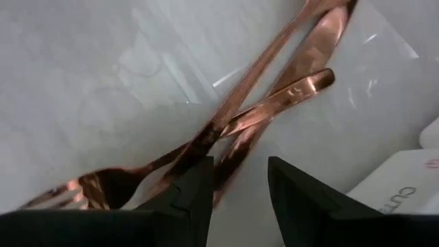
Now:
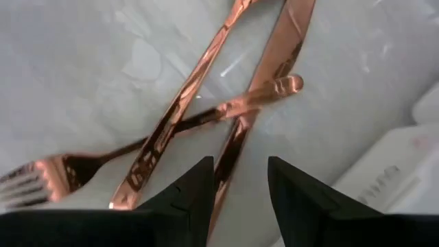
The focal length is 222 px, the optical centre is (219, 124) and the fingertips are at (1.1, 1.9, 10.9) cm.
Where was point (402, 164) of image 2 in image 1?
[417, 185]
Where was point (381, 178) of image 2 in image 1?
[396, 198]
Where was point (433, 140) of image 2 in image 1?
out of view
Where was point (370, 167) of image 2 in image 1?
[381, 187]
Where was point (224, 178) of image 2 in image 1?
[224, 179]
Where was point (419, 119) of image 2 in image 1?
[426, 146]
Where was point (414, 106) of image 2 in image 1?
[422, 133]
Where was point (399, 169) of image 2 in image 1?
[416, 191]
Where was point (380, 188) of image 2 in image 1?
[397, 207]
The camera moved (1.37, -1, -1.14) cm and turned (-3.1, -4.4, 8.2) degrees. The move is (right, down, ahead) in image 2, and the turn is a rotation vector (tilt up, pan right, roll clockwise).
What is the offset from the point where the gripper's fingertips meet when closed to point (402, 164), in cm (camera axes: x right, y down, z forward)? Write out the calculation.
In image 1: (417, 185)
Lens distortion: small
With the camera's turn undone = (417, 185) rotated by (3.1, 4.4, -8.2) degrees = (454, 145)
Parallax in x = 454 - 402 = 52 px
Pixels from centre = 454 - 219 = 235 px
Depth = (focal length * move right - pixels from centre * move ahead) / parallax = (222 * 1.37 - 235 * (-1.14)) / 52 = (304.14 - (-267.9)) / 52 = 572.04 / 52 = 11.0 cm
Right of the camera = (x - centre x) * depth / focal length = (402 - 219) * 11.0 / 222 = 9.1 cm
Down from the camera = (y - centre y) * depth / focal length = (164 - 124) * 11.0 / 222 = 2.0 cm
Offset = (right, down, depth) - fingertips = (9.1, 2.0, 11.0) - (1.1, 1.9, 10.9) = (8.0, 0.1, 0.1) cm
Is that point where the fingertips would close? no
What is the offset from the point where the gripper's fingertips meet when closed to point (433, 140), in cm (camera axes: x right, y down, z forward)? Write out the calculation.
In image 1: out of view, so can't triangulate
Depth by eye: about 11.1 cm
Right of the camera = (x - centre x) * depth / focal length = (433 - 219) * 11.1 / 222 = 10.7 cm
Down from the camera = (y - centre y) * depth / focal length = (140 - 124) * 11.1 / 222 = 0.8 cm
Offset = (right, down, depth) - fingertips = (10.7, 0.8, 11.1) - (1.1, 1.9, 10.9) = (9.6, -1.1, 0.2) cm
Is that point where the fingertips would close? no
